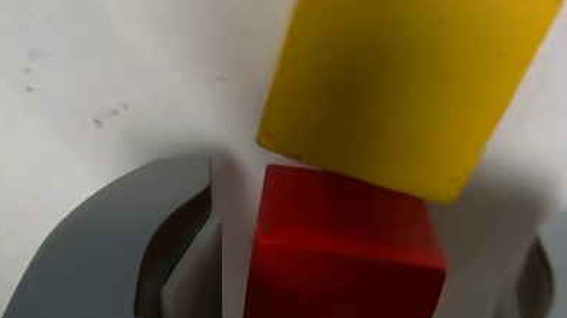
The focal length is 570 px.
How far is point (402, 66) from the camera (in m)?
0.098
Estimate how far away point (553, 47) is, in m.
0.120
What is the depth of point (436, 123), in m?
0.102
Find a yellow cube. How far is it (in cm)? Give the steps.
Position in the image: (414, 37)
Opposite edges: (289, 29), (510, 97)
Size in pixels = sqrt((510 - 289)**2 + (97 - 29)**2) = 231 px
Real size ~ 4.0 cm
Distance from the camera = focal length * real size / size in pixels = 570 * 4.0 / 231 = 9.9 cm
